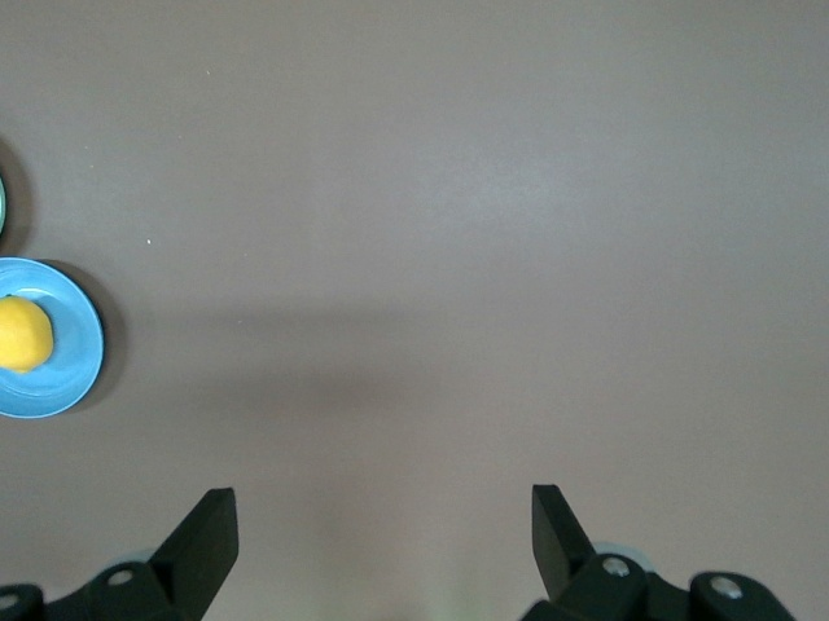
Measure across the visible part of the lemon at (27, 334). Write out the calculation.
Real span ≈ 8.5 cm
Opposite edges: (27, 299), (27, 371)
Span in the image = 371 - 299 = 72 px
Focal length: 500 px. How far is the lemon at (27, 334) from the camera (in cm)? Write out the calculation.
Depth = focal length · real span / span in the image = 500 · 8.5 / 72 = 59.0 cm
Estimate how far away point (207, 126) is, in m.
0.583
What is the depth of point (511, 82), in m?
0.571
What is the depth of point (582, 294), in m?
0.608
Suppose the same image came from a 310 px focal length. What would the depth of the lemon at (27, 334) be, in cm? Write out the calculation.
Depth = focal length · real span / span in the image = 310 · 8.5 / 72 = 36.6 cm
